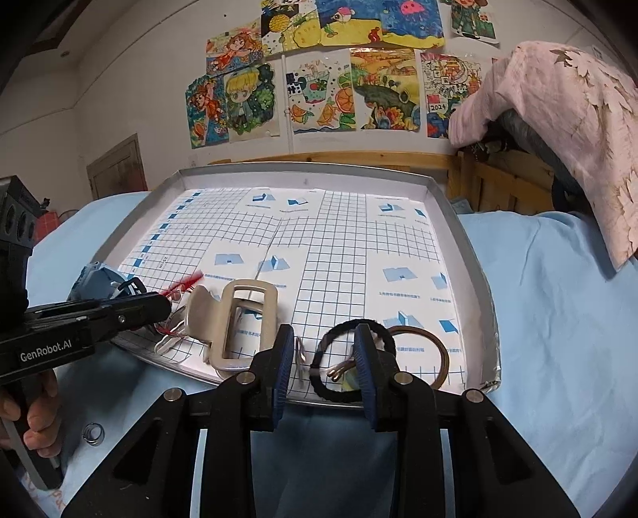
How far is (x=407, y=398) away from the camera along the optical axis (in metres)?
0.067

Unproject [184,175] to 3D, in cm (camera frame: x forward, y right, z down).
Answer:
(30.1, -20.0, -13.7)

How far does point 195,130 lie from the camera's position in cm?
97.2

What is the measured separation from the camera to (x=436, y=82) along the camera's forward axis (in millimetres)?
660

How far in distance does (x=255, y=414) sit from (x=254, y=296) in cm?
11.1

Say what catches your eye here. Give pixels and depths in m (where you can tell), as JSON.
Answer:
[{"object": "beige hair clip", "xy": [239, 319], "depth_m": 0.159}, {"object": "pink blanket", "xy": [566, 132]}, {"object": "small silver ring", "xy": [93, 432]}, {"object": "blurred metal ring", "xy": [300, 355]}, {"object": "brown bangle", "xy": [431, 351]}]

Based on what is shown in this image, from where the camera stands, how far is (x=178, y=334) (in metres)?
0.146

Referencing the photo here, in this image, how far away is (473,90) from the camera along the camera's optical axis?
62.7 centimetres

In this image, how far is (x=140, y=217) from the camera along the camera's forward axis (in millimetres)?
242

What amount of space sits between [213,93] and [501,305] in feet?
4.208

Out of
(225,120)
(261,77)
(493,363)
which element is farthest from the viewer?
(225,120)

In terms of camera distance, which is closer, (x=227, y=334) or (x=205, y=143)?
(x=227, y=334)

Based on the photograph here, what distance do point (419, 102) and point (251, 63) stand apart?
0.728 metres

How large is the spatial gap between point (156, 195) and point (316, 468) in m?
0.343

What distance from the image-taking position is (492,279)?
172 mm

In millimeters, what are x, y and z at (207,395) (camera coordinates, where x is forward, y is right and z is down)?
(70, -39, 44)

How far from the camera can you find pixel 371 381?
8.0cm

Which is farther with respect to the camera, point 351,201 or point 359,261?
point 351,201
